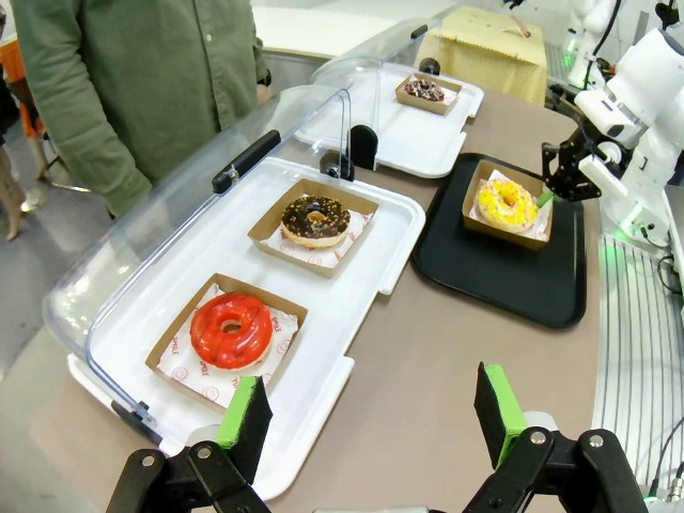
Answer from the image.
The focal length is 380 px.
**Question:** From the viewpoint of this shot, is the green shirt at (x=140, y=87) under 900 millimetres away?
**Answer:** yes

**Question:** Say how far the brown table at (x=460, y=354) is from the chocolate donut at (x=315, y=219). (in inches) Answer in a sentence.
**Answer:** The chocolate donut at (x=315, y=219) lies at a distance from the brown table at (x=460, y=354) of about 10.2 inches.

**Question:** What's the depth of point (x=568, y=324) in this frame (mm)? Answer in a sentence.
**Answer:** Point (x=568, y=324) appears at a camera distance of 460 millimetres.

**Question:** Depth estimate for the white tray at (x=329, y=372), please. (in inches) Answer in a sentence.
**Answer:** The white tray at (x=329, y=372) appears at a camera distance of 15.6 inches.

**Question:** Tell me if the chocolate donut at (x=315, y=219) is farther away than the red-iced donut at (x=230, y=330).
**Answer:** yes

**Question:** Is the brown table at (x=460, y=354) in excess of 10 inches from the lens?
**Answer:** yes

